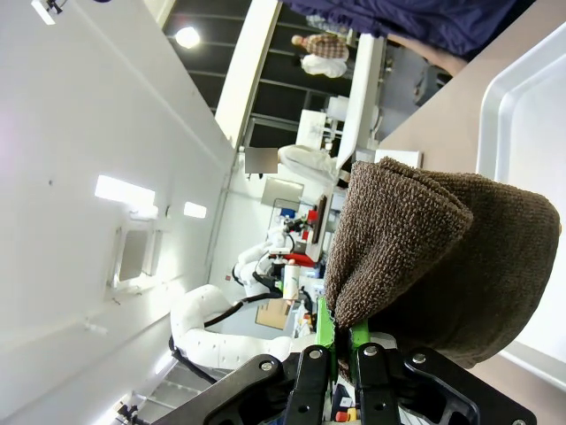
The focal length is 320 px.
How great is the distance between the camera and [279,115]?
6.29 meters

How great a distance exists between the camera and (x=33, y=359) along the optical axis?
1551mm

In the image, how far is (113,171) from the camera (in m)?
2.38

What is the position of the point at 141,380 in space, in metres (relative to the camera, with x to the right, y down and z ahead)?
(-1.712, 1.985, 3.487)

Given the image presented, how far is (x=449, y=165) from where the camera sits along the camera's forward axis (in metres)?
0.53

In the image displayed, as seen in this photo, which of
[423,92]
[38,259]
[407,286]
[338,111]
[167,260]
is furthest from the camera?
[338,111]

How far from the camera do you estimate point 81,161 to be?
6.345ft

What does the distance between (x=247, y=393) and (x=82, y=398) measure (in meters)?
3.05

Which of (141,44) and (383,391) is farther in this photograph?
(141,44)

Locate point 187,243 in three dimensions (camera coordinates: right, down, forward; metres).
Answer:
(-1.333, 0.303, 4.604)

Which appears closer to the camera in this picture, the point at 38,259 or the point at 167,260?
the point at 38,259

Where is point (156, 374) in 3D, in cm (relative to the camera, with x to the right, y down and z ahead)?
(-169.8, 212.6, 397.9)

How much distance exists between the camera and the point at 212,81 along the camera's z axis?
574.2 centimetres

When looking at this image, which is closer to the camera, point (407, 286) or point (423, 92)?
point (407, 286)

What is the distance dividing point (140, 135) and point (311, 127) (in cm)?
352.8

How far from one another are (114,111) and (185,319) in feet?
6.37

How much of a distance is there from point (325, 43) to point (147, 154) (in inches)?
123.70

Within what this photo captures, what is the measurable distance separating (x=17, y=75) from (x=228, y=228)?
17.038 feet

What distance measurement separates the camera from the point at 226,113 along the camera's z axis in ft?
19.00

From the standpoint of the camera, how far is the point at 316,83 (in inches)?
243.13

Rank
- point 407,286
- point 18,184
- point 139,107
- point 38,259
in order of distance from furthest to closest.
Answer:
point 139,107
point 38,259
point 18,184
point 407,286

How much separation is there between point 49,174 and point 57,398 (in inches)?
66.11

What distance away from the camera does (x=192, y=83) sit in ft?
11.64
